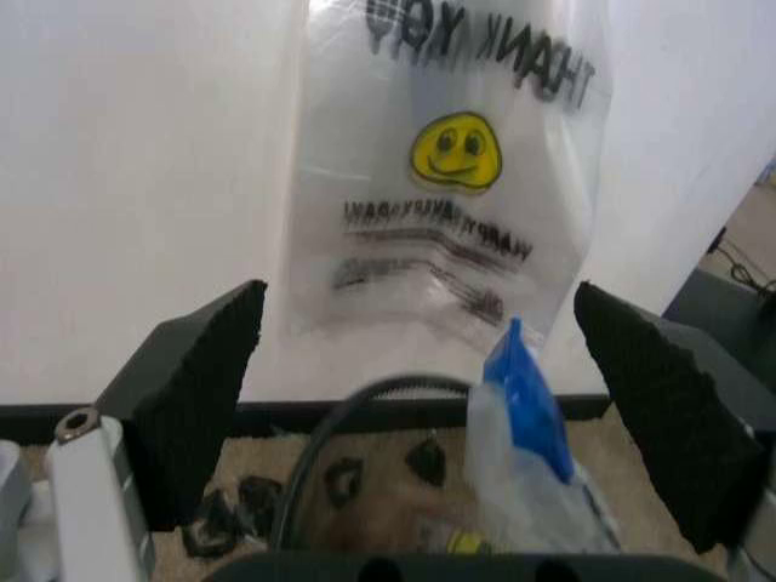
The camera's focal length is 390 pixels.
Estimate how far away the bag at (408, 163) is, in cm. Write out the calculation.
True size ≈ 29.2 cm
Endpoints: (297, 153), (596, 180)
Size in the image = √((596 - 297)² + (180 - 153)²) = 300 px
Depth = focal length × true size / size in the image = 390 × 29.2 / 300 = 38.0 cm
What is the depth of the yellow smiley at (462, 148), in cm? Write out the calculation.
True size ≈ 9.0 cm
Endpoints: (414, 141), (500, 155)
Size in the image = √((500 - 414)² + (155 - 141)²) = 87 px
Depth = focal length × true size / size in the image = 390 × 9.0 / 87 = 40.3 cm
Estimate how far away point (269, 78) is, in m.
0.334
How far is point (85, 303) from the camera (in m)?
0.391
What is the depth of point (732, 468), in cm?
7.5
